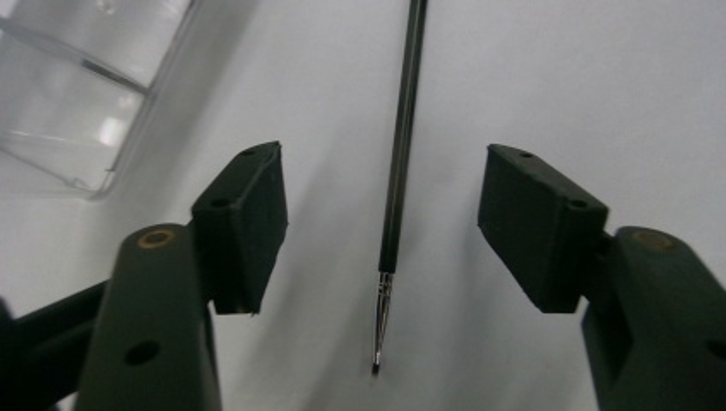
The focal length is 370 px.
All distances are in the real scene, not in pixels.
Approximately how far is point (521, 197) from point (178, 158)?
11.3 centimetres

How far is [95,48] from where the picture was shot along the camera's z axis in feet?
0.424

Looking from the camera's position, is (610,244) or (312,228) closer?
(610,244)

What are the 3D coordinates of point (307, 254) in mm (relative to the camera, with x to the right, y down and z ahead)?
(-19, 17, 129)

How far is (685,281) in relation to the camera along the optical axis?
0.062 meters

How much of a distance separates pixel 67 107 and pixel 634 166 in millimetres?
198

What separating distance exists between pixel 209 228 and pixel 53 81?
108 mm

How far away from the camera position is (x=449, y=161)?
0.128 metres

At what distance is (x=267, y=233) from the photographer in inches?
3.69

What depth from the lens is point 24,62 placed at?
13.0cm

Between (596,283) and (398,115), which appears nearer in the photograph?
(596,283)

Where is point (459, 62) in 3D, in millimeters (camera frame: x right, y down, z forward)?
(33, -49, 127)

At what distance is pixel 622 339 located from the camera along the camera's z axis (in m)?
0.066

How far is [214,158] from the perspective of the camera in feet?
0.429

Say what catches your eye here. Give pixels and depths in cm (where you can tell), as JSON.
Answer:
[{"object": "black pen", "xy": [399, 161], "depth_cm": 12.6}, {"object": "clear plastic holder", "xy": [77, 95]}]

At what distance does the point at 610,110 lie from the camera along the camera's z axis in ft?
0.412

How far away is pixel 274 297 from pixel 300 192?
0.038 m
